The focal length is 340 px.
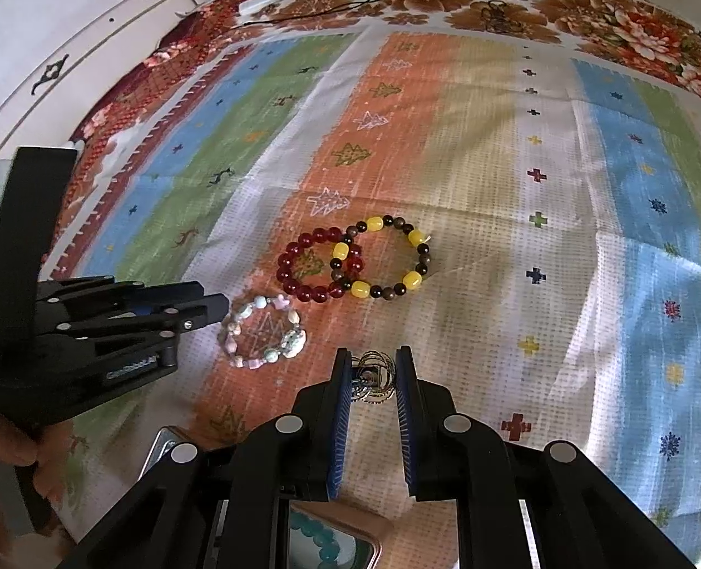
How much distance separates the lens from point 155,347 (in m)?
0.129

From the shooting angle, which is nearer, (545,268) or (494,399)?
(494,399)

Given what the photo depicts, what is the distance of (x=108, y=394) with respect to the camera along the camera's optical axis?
107mm

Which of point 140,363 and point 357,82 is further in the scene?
point 357,82

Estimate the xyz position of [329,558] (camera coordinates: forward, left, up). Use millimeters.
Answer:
(172, 19, -181)

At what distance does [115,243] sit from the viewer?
0.358m

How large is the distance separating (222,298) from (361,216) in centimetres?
14.8

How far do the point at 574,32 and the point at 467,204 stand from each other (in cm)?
56.9

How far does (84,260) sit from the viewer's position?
36.2cm

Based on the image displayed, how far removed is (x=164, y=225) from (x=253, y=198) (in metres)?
0.116

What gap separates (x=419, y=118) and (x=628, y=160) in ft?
0.825

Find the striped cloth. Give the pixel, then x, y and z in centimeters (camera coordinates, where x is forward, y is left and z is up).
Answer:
(631, 249), at (22.3, -24.3, 3.0)

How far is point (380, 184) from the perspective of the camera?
314mm

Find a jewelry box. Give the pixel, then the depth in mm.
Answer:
(336, 549), 175 mm

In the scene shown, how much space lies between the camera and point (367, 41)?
481 mm

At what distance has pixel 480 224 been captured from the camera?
0.886ft

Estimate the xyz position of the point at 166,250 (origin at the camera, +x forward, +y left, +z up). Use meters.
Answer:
(0.326, 0.197, 0.035)

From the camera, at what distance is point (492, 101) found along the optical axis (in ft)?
1.143
